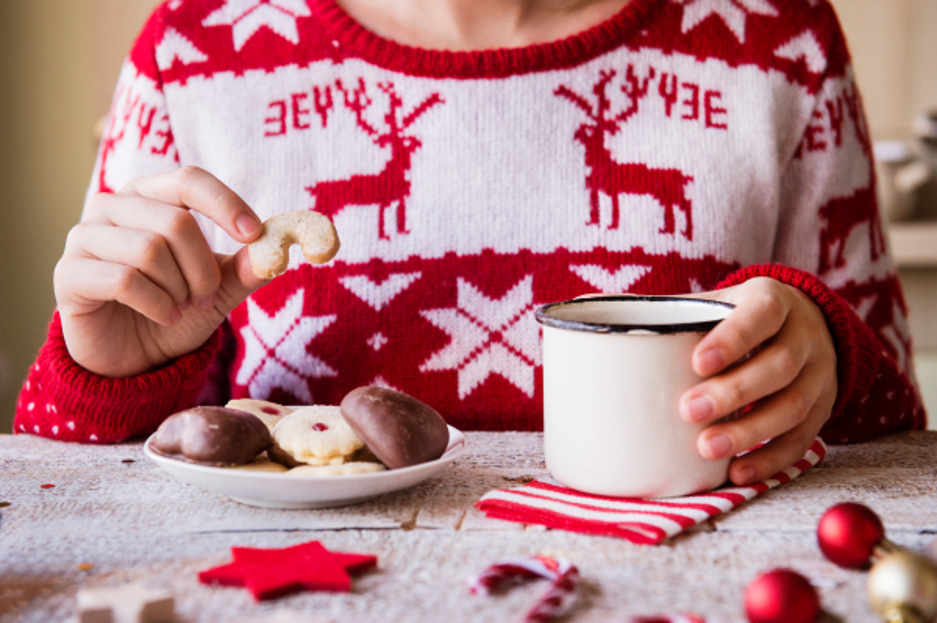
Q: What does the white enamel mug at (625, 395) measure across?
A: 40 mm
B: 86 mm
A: B
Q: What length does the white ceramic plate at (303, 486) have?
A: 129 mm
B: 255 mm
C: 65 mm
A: A
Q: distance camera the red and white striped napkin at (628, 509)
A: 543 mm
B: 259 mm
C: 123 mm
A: A
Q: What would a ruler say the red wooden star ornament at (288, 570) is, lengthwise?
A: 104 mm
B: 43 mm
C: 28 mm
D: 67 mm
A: D
